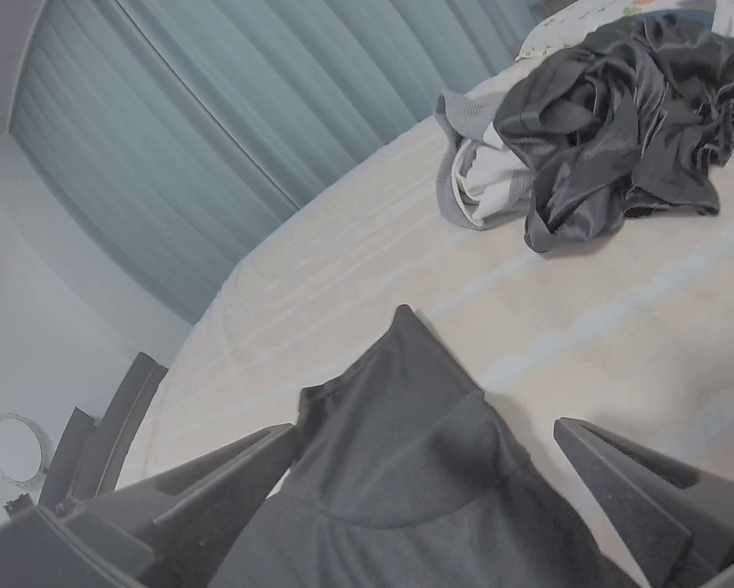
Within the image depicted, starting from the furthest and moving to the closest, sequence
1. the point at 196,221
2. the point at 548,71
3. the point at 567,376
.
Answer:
the point at 196,221 → the point at 548,71 → the point at 567,376

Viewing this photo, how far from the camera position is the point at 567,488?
0.088 metres

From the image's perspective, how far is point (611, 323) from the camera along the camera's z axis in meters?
0.116

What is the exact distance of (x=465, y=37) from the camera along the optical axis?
0.925m

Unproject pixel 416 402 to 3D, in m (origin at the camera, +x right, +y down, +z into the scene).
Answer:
(0.030, 0.069, 0.170)

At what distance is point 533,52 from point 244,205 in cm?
161.4

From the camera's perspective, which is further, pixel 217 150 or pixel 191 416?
pixel 217 150

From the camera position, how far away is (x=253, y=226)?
1.701 metres

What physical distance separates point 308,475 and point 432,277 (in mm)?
194

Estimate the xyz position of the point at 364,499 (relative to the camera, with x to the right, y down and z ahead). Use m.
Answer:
(-0.006, 0.124, 0.149)

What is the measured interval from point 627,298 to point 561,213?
0.070 m

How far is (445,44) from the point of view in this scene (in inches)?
37.76

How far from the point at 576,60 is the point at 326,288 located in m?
0.385

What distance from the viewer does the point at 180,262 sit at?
194.5cm

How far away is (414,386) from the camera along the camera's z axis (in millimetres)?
180

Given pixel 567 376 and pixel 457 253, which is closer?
pixel 567 376

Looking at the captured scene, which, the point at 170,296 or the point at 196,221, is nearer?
the point at 196,221

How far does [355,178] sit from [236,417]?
750mm

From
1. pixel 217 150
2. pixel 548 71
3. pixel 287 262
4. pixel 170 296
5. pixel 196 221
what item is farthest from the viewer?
pixel 170 296

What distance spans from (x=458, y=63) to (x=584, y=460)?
1494 mm

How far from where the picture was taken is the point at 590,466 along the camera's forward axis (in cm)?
5.7

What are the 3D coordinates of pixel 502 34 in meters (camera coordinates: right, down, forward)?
(0.569, -1.208, 0.892)

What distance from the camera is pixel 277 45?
1.045 m
